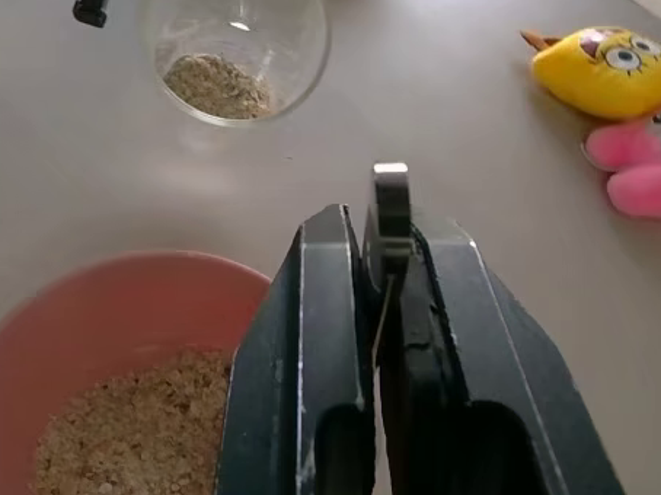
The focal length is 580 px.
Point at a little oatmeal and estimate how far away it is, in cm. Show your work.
Position in the image: (216, 86)
Endpoints: (173, 63), (265, 114)
Size in the image = √((265 - 173)² + (114 - 63)²) = 105 px
Real size ≈ 5.8 cm
Distance from the camera = focal length × real size / size in the image = 580 × 5.8 / 105 = 32.0 cm
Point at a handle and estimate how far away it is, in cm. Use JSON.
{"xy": [389, 185], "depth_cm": 7.5}
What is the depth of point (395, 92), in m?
0.404
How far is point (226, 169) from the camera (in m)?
0.313
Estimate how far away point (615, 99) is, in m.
0.397
